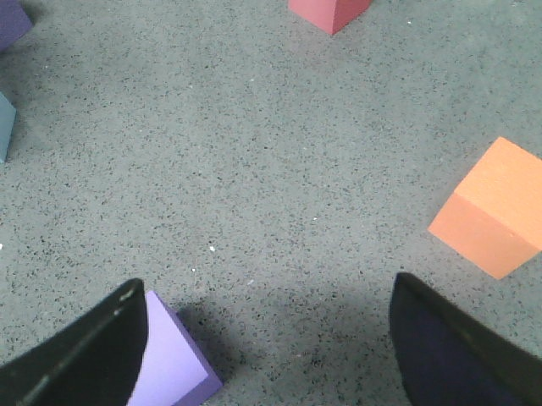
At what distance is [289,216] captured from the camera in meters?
0.333

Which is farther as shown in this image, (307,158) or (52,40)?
(52,40)

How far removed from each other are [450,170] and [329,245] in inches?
4.92

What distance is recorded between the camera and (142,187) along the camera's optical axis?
34.9 cm

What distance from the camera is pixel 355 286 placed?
30.5 cm

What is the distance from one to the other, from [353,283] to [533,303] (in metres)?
0.125

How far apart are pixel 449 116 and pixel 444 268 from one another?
5.74 inches

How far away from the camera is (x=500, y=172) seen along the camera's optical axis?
276 millimetres

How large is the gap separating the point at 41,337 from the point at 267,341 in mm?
157

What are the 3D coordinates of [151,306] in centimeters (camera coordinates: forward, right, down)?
(24.1, -6.7, 6.5)

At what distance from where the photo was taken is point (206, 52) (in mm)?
424

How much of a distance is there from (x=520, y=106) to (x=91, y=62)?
1.346 feet

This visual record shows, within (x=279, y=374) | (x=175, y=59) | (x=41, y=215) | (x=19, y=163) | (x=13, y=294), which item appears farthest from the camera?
(x=175, y=59)

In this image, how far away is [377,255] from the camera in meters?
0.316

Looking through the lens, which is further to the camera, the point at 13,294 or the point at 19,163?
the point at 19,163

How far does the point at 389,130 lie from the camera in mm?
372

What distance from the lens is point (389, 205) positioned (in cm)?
33.6

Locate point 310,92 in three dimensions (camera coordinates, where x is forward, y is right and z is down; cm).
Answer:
(39.5, 4.0, -9.5)

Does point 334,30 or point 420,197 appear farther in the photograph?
point 334,30

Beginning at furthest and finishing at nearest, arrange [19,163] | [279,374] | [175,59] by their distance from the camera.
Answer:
[175,59] > [19,163] > [279,374]

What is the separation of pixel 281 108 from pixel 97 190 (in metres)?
0.176

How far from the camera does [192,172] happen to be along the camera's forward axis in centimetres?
35.5

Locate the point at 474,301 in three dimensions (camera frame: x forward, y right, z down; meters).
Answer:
(0.297, 0.146, 0.077)
